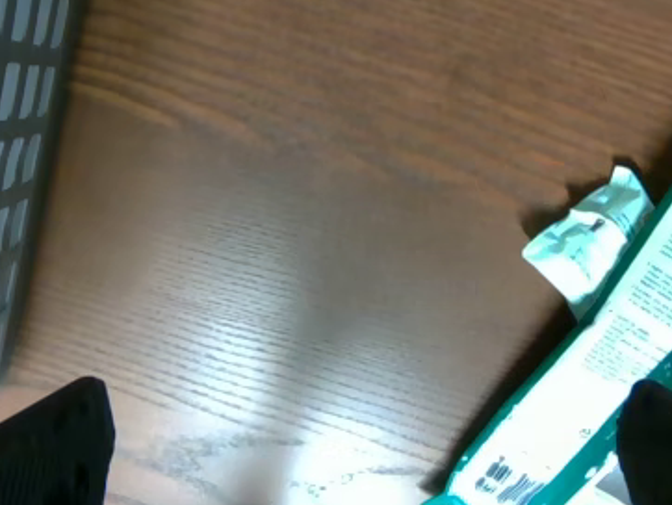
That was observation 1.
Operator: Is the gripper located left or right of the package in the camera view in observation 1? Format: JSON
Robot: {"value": "left"}
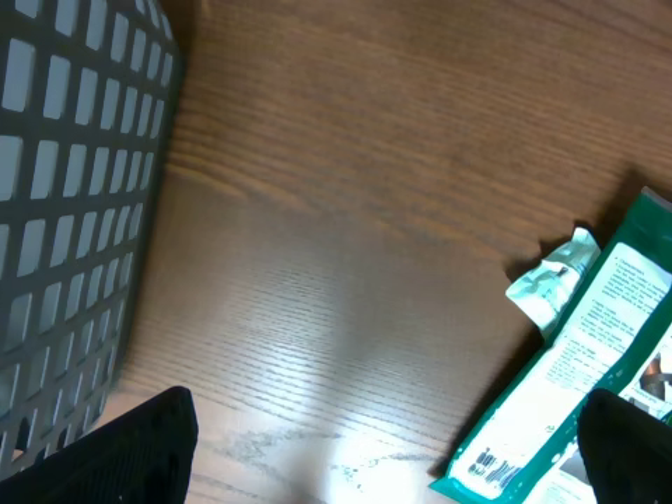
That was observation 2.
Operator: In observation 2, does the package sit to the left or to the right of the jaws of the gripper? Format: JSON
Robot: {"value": "right"}
